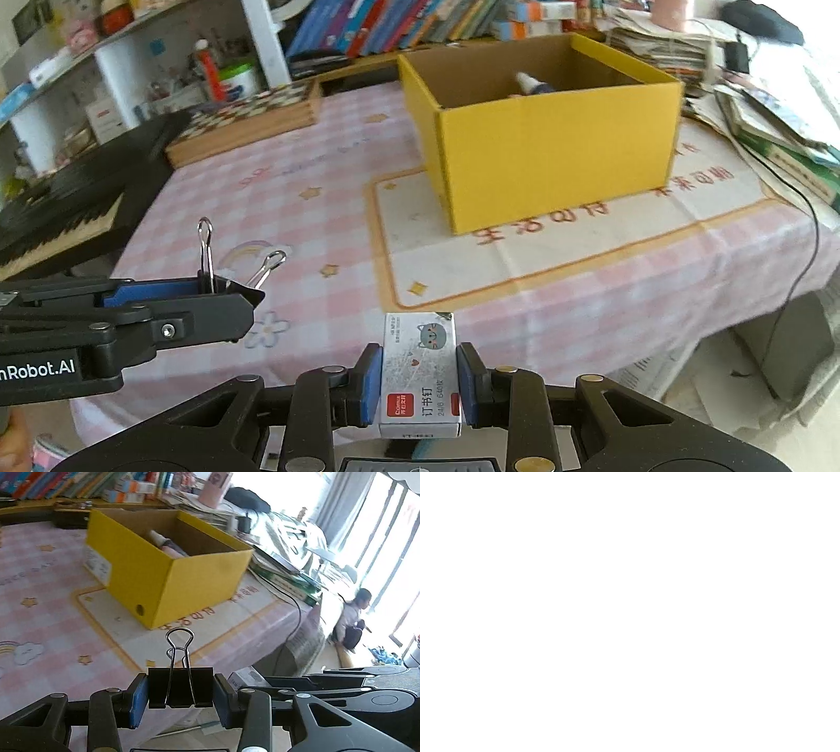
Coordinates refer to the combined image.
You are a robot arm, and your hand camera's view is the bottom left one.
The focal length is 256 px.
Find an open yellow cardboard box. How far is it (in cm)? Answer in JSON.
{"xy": [174, 576], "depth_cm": 33.7}
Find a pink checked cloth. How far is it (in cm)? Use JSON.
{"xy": [1, 603], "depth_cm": 32.3}
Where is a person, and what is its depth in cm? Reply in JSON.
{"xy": [355, 621], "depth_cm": 208.4}
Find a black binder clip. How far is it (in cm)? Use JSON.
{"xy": [179, 690], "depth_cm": 12.7}
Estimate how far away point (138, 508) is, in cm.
85.2
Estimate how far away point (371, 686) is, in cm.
14.1
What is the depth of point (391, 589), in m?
3.017
